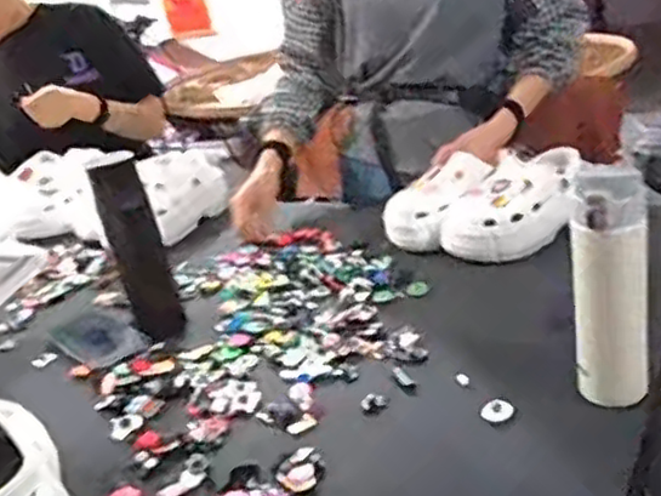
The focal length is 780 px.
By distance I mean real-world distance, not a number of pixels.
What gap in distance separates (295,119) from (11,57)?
2.523 ft

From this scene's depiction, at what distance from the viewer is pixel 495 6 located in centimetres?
119.6

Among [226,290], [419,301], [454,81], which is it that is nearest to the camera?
[419,301]

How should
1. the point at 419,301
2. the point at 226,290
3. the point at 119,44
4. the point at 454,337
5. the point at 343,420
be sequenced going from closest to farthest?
the point at 343,420 → the point at 454,337 → the point at 419,301 → the point at 226,290 → the point at 119,44

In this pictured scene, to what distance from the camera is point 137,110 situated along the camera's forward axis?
1.846 metres

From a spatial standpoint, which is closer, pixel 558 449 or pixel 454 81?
pixel 558 449

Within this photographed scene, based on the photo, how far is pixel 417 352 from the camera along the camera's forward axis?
0.858 metres

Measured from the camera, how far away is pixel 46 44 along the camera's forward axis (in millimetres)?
1787

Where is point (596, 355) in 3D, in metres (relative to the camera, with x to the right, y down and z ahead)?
(0.246, 0.100, 0.699)

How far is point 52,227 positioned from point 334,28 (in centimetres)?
62.2

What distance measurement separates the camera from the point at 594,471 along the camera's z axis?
0.696m

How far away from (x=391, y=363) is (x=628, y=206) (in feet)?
1.084

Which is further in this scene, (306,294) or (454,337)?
(306,294)

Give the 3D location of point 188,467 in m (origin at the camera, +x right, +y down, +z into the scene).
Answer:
(-0.134, 0.211, 0.764)

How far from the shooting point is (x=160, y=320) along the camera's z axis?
3.371 ft

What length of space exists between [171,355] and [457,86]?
614mm

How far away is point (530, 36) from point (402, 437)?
2.435 ft

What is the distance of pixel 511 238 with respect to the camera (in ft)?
3.338

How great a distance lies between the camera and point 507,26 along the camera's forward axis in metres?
1.207

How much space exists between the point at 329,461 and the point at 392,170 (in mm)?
653

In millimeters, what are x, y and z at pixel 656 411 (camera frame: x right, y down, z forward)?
(317, 159, 727)

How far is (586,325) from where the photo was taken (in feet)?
2.291

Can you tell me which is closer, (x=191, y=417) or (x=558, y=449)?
(x=558, y=449)
